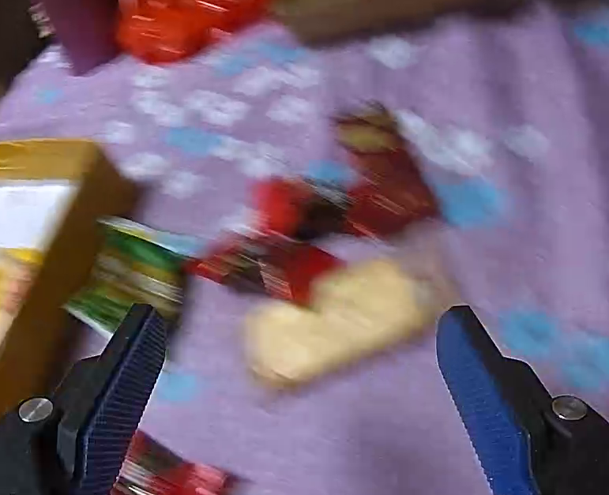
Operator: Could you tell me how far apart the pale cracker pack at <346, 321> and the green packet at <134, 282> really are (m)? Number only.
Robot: 0.100
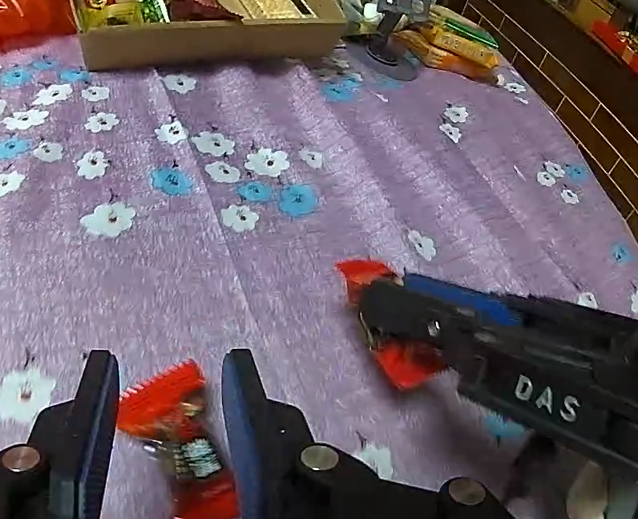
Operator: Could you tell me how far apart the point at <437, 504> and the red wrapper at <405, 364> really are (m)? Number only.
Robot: 0.126
